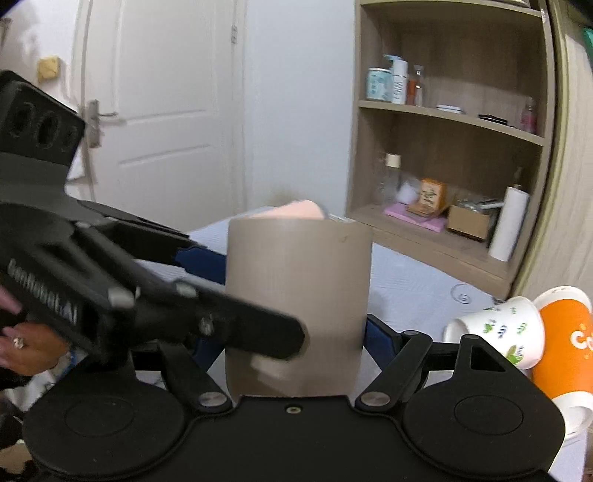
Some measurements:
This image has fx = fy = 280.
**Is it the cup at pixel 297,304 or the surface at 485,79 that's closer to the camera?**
The cup at pixel 297,304.

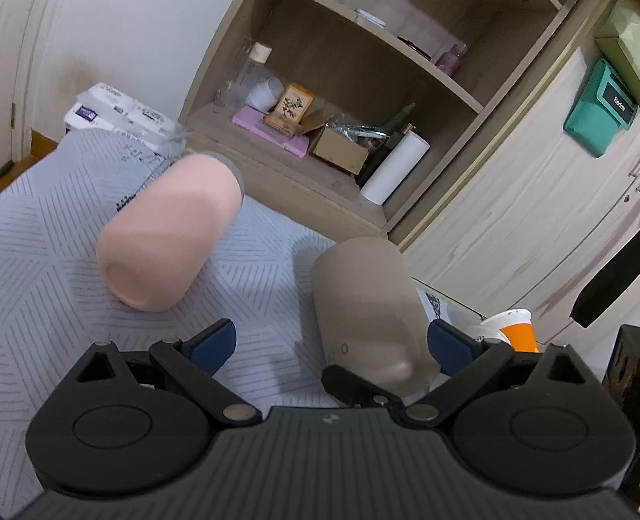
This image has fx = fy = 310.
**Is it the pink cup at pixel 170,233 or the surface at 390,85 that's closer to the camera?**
The pink cup at pixel 170,233.

